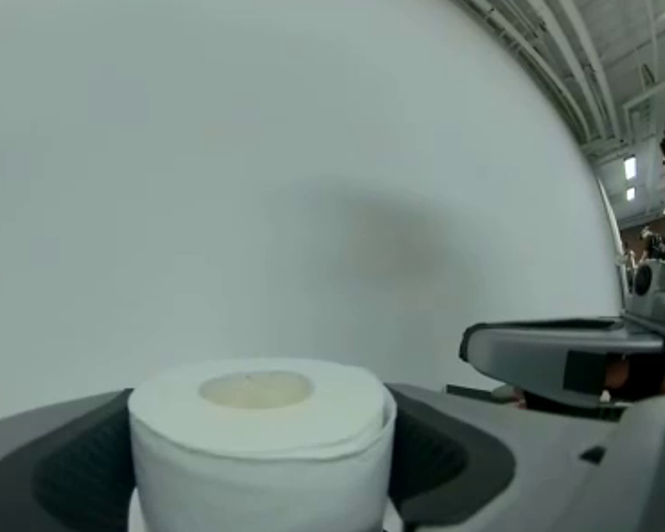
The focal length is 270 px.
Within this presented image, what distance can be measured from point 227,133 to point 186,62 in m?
0.10

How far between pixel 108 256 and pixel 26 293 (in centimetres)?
7.1

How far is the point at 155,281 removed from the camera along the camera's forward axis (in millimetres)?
175

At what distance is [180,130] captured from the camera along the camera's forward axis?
20.4cm

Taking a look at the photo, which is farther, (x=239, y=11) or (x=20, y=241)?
(x=239, y=11)

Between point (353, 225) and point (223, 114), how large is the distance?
0.18 m

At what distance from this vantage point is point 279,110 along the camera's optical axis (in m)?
0.27

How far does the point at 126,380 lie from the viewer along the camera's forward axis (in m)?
0.15

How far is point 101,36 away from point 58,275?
0.857 ft

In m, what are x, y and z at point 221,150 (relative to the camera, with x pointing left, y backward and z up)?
(0.098, -0.224, 0.109)

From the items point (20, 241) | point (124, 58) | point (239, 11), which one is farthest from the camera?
point (239, 11)

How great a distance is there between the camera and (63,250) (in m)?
0.14

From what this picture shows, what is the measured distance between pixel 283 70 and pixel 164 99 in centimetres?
15.6

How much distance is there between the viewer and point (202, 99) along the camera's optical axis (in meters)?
0.22

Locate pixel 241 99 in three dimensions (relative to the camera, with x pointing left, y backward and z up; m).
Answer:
(0.087, -0.246, 0.176)

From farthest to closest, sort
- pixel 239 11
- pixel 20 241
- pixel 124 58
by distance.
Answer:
1. pixel 239 11
2. pixel 124 58
3. pixel 20 241

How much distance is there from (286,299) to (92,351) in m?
0.16

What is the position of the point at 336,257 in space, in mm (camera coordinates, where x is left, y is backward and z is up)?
(-5, -277, 8)

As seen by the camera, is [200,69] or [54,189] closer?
[54,189]

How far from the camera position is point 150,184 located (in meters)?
0.18

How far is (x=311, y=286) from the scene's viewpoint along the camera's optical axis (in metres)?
0.25

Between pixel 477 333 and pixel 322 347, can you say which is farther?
pixel 322 347

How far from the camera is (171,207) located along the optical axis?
19.0 cm
